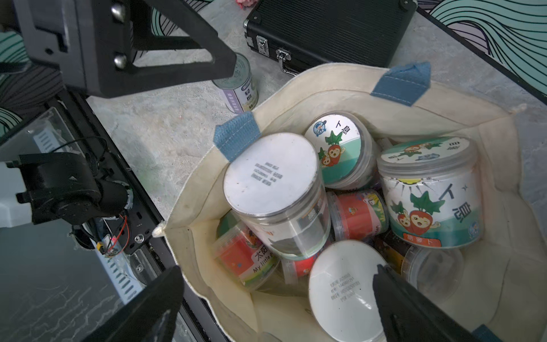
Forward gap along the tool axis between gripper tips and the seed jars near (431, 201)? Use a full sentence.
Projected onto the approach axis, the distance from the fingertips to the seed jars near (431, 201) comes to 8.8 centimeters.

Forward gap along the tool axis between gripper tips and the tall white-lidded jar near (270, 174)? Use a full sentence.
Projected onto the approach axis, the distance from the fingertips to the tall white-lidded jar near (270, 174) comes to 7.8 centimeters.

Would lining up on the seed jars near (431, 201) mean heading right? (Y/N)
Y

